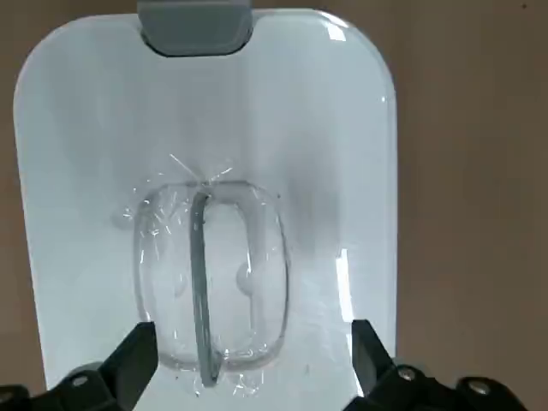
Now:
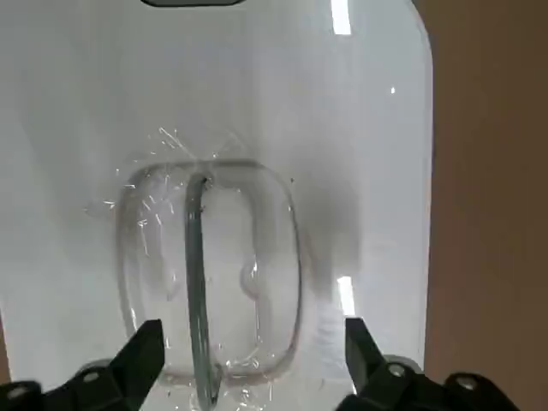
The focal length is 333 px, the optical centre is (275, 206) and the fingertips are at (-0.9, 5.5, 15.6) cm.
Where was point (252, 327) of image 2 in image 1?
[247, 320]
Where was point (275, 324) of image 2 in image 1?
[266, 317]
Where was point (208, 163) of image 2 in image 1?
[209, 183]
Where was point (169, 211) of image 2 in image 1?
[177, 223]
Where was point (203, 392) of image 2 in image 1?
[205, 373]
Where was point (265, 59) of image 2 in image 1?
[256, 98]
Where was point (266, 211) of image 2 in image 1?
[257, 222]
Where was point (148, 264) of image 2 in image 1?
[159, 267]
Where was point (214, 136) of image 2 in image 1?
[214, 161]
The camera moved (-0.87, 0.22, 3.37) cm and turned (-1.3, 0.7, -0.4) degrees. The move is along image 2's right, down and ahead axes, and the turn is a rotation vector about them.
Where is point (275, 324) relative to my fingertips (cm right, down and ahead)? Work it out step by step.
Same point in image 1: (266, 317)
Lens distortion: small
Without the rotation = (266, 317) rotated by (1.3, -0.7, 0.4) degrees = (261, 309)
Disparity in y = 309 − 324 = -15 px
Pixels from centre = 309 − 206 = 103 px
Depth = (focal length × move down − pixels from centre × move ahead) / disparity = (333 × 0.22 − 103 × 3.37) / (-15) = (73.26 − 347.11) / (-15) = -273.85 / (-15) = 18.3 cm
Right of the camera = (x − centre x) × depth / focal length = (275 − 275) × 18.3 / 333 = 0.0 cm
Down from the camera = (y − centre y) × depth / focal length = (324 − 206) × 18.3 / 333 = 6.5 cm
From the fingertips = (right, down, depth) − fingertips = (0.0, 6.5, 18.3) − (-0.9, 5.5, 15.6) = (0.9, 1.0, 2.7) cm
Between the fingers? no
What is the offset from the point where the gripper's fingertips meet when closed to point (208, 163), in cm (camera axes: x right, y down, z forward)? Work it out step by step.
Same point in image 1: (209, 183)
Lens distortion: small, but there's too little parallax to triangulate reliably
Depth by eye ≈ 16.6 cm
Right of the camera = (x − centre x) × depth / focal length = (208 − 275) × 16.6 / 333 = -3.3 cm
Down from the camera = (y − centre y) × depth / focal length = (163 − 206) × 16.6 / 333 = -2.1 cm
From the fingertips = (right, down, depth) − fingertips = (-3.3, -2.1, 16.6) − (-0.9, 5.5, 15.6) = (-2.4, -7.6, 1.0) cm
Between the fingers? no
